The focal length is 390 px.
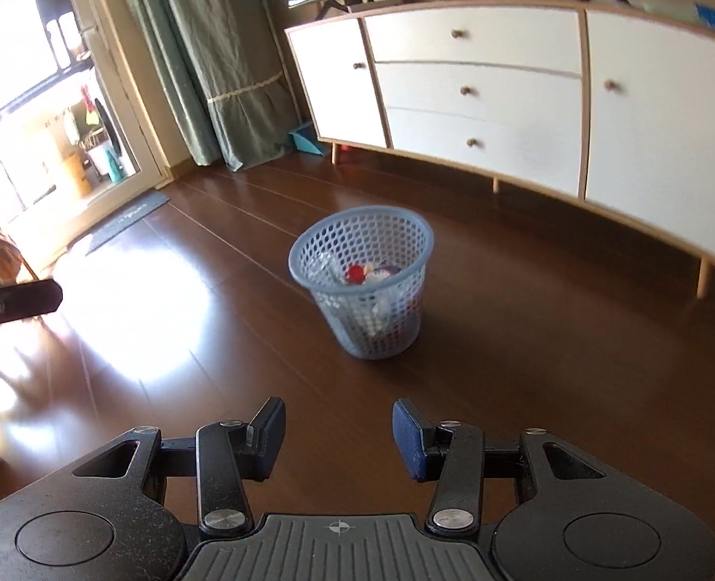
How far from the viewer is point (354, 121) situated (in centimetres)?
120.1

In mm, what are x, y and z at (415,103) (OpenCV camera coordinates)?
(160, -507, 959)

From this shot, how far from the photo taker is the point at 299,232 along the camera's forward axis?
1118mm

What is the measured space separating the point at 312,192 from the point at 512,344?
934 millimetres

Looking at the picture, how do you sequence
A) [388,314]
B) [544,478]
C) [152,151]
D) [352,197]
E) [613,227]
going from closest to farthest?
[544,478], [388,314], [613,227], [352,197], [152,151]

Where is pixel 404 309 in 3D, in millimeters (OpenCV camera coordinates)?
(73, 29, 599)

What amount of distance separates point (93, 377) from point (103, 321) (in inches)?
10.10

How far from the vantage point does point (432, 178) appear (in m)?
1.230

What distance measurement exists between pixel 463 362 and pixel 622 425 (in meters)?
0.289

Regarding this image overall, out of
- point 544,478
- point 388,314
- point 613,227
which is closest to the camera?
point 544,478

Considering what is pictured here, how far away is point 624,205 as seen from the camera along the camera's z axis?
663mm

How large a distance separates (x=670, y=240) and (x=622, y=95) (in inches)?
12.24

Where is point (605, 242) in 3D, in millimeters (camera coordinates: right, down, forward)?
(595, -124, 793)

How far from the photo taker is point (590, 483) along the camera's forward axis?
2.38 inches

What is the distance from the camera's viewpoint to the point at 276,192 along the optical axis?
1427 millimetres

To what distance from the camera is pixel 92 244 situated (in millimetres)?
1589

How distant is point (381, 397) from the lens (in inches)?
23.99

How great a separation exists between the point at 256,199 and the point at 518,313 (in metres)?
1.067

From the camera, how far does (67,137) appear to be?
178.1cm

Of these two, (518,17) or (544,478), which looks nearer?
(544,478)

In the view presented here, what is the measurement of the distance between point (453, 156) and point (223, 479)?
40.49 inches

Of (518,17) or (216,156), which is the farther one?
(216,156)

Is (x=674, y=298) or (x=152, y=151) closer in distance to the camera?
(x=674, y=298)
